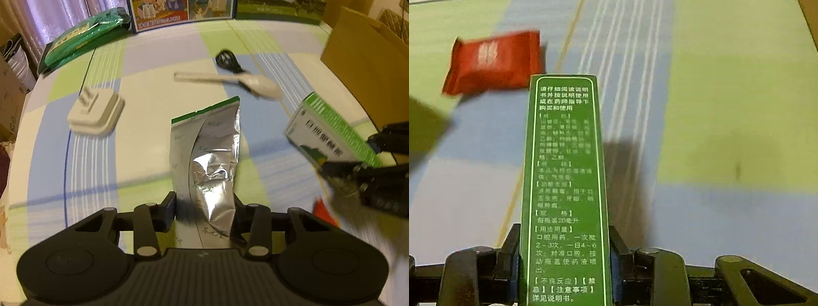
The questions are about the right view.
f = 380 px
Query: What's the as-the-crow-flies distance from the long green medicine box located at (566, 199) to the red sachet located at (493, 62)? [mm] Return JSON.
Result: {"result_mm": 156}
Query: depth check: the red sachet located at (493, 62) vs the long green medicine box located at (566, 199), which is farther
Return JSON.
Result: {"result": "red sachet"}
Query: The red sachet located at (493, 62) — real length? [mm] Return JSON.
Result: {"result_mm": 66}
